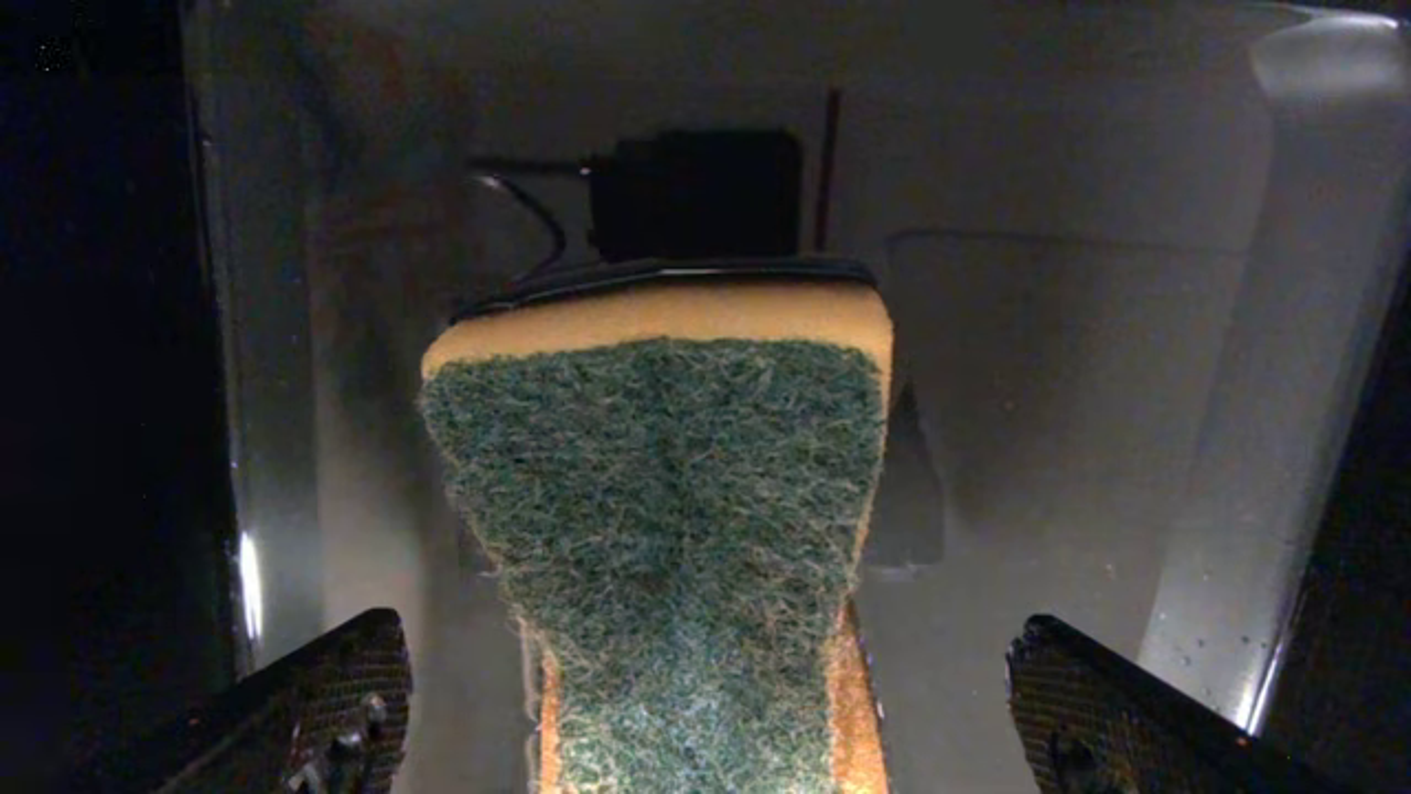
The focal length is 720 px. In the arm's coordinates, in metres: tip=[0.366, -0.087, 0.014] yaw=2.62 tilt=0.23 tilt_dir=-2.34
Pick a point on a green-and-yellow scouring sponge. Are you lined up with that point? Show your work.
Green-and-yellow scouring sponge: pixel (660, 508)
Spot straight below the gripper: (701, 650)
Error right in the image: about -0.006 m
Error up in the image: about 0.026 m
Image right, in the arm's axes = (cos(yaw), sin(yaw)) = (cos(2.62), sin(2.62)) = (-0.867, 0.498)
Image up, in the arm's axes = (-sin(yaw), cos(yaw)) = (-0.498, -0.867)
Move = error right * image right + error up * image up = -0.006 * (-0.867, 0.498) + 0.026 * (-0.498, -0.867) = (-0.008, -0.026) m
New position = tip + move = (0.366, -0.087) + (-0.008, -0.026) = (0.358, -0.113) m
Distance to move = sqrt((-0.008)^2 + (-0.026)^2) = 0.027 m
Lined up (within 0.02 m)? 0.027 >= 0.02, so no
